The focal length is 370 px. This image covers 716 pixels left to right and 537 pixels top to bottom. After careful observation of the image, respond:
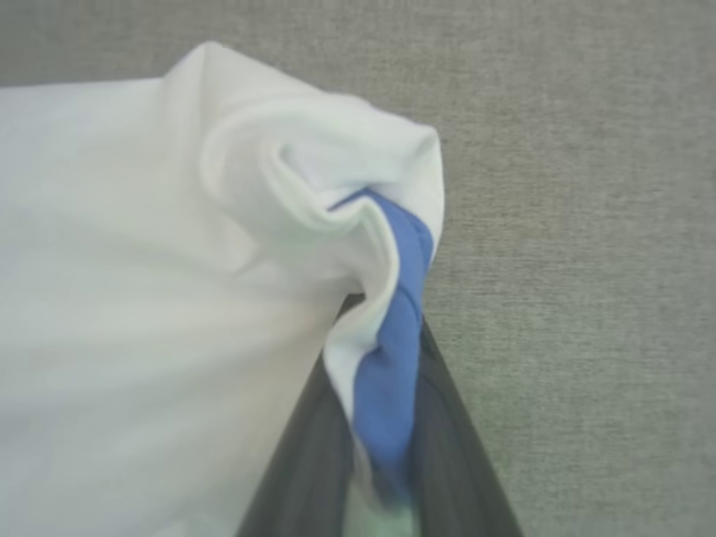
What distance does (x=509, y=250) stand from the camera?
0.353ft

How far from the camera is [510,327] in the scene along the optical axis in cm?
10.8

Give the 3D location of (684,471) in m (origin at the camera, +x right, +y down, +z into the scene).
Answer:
(0.104, 0.065, 0.110)

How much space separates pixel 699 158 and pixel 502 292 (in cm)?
7.5

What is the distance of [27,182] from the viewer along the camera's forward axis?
0.340ft

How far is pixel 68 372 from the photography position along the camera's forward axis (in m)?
0.10

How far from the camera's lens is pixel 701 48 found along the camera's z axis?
0.11m

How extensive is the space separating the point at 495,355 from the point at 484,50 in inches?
3.60

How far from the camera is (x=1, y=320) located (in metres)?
0.10

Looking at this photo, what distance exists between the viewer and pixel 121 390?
10.2 cm

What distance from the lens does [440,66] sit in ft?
0.35

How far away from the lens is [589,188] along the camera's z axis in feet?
0.35

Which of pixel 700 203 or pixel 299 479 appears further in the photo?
pixel 700 203

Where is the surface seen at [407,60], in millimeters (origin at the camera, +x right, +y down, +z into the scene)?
(15, -62, 108)

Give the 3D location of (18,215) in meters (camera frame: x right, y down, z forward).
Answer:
(-0.097, -0.015, 0.104)

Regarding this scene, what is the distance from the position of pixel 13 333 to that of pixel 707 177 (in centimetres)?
21.1

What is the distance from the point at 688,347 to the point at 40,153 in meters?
0.20

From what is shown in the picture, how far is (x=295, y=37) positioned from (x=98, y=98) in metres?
0.06

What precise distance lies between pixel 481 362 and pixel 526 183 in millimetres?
55

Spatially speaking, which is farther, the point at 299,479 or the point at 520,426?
the point at 520,426
